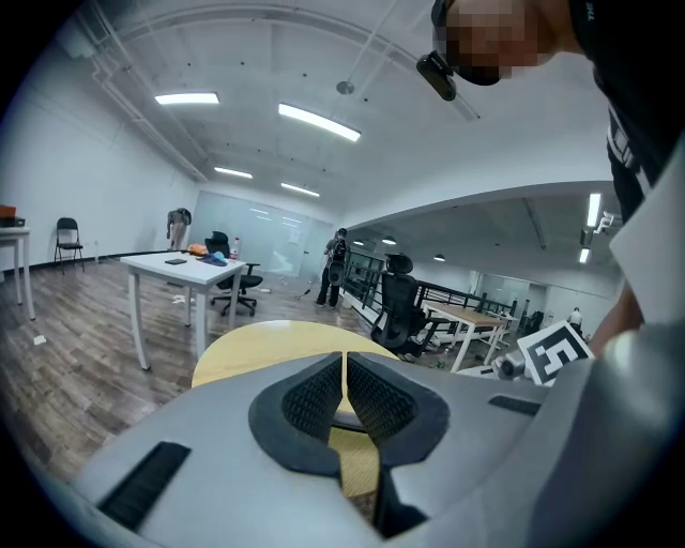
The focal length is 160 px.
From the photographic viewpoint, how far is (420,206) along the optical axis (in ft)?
7.571

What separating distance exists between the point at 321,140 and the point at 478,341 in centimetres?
596.6

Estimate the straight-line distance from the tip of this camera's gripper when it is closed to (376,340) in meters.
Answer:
1.473

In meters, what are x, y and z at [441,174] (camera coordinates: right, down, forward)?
(1.426, -1.451, 1.948)

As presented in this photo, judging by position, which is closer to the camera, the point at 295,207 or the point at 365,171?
the point at 365,171

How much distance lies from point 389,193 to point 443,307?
8.222 feet

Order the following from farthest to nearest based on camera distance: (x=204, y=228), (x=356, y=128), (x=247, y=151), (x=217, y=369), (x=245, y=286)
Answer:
1. (x=204, y=228)
2. (x=247, y=151)
3. (x=356, y=128)
4. (x=245, y=286)
5. (x=217, y=369)

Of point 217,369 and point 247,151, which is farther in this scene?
point 247,151

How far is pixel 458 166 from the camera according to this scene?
66.09 inches

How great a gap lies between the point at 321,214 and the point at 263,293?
395.5 centimetres

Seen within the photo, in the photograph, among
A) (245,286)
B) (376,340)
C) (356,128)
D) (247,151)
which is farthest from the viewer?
(247,151)

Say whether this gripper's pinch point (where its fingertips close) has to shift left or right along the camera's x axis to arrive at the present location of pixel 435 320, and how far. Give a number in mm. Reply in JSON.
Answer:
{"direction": "right", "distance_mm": 755}

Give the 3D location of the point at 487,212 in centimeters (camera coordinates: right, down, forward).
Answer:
(410.3, -175.9, 357.4)

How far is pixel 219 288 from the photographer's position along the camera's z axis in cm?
185.8

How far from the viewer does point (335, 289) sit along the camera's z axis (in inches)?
131.72

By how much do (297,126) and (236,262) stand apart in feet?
11.333

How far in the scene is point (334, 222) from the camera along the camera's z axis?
6.049m

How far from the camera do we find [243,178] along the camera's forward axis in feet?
15.546

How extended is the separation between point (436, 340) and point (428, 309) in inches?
36.93

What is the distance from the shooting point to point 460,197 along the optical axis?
1.660 meters

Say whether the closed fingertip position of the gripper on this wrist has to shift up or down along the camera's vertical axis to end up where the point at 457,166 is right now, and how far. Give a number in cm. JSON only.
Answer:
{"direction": "up", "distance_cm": 151.7}

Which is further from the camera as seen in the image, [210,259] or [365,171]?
[365,171]

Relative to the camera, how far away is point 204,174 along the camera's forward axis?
13.196ft

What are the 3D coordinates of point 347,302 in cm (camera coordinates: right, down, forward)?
(7.2, 64.4, 359.0)

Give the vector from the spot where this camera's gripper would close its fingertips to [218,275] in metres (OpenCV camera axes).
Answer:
(-0.761, -0.042, 0.723)

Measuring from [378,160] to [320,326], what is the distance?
13.762 ft

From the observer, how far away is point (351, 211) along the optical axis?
4993mm
